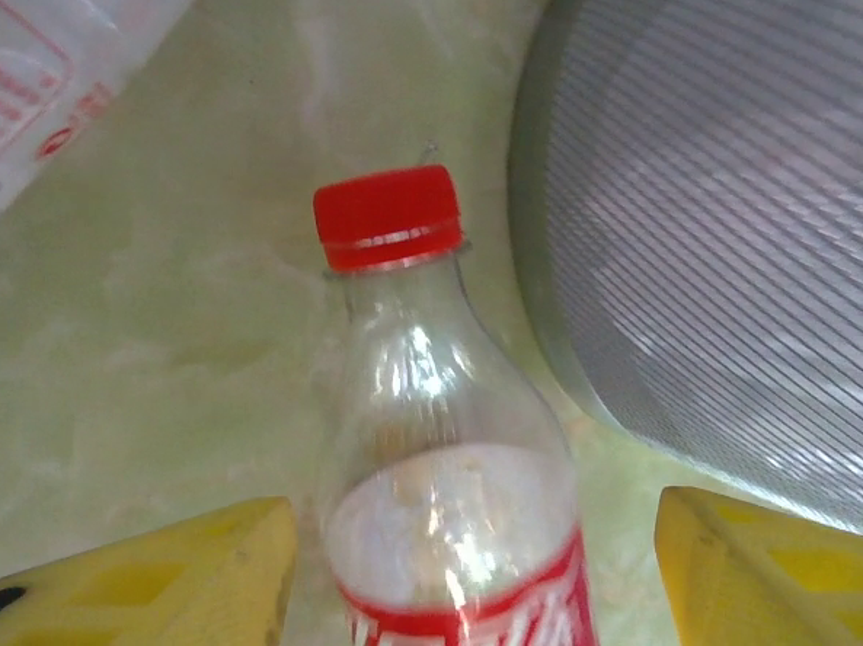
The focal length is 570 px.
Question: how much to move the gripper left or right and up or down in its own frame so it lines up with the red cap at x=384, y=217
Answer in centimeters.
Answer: Go 1.7 centimeters left and 4.2 centimeters up.

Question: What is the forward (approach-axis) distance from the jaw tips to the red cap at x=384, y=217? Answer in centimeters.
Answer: Roughly 3.3 centimeters ahead of the tips.

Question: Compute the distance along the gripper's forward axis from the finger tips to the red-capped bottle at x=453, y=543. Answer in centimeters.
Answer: 0.9 centimeters more.

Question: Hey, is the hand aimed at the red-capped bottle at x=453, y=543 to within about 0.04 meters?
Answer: yes

